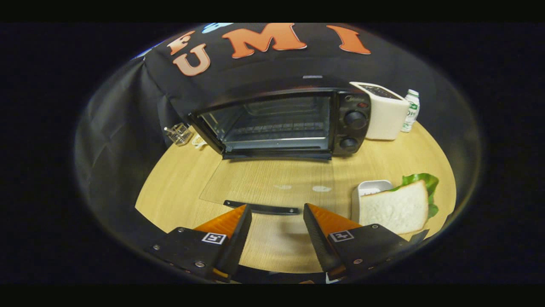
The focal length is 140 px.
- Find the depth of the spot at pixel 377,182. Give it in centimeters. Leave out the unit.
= 21.4
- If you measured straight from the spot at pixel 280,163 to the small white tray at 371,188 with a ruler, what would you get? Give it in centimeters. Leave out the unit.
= 22.6
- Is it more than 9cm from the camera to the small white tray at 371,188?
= Yes
